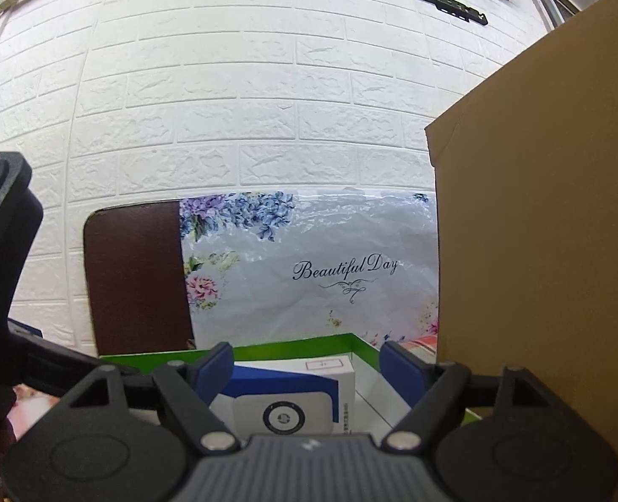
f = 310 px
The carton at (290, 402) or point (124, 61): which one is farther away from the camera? Point (124, 61).
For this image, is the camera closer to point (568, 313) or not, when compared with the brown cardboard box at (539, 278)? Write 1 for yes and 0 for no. 1
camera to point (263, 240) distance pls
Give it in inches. 17.3 in.
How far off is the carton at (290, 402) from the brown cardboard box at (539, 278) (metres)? 0.185 m.
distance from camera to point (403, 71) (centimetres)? 52.6 cm.
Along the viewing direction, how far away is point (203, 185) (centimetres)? 44.4 cm.
